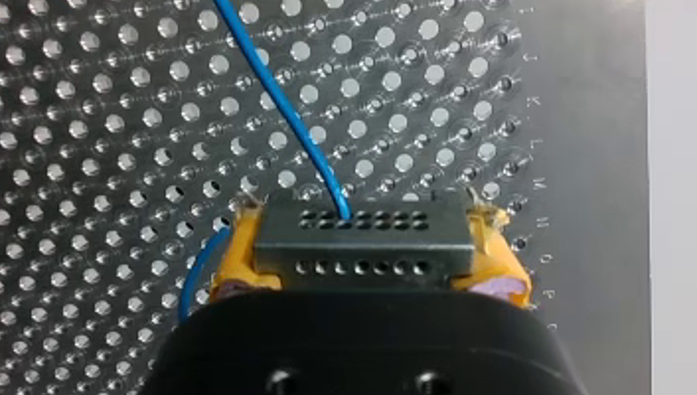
From this vantage point, how far off is the spot at pixel (579, 22)? Tell me briefly. -> Around 28.5 cm.
Quick one: depth of the spot at pixel (380, 143)? Tell me briefly. -> 31.7 cm or so.
Give me the range from the camera to the spot at pixel (16, 8). Tell me briefly. -> Approximately 31.9 cm.
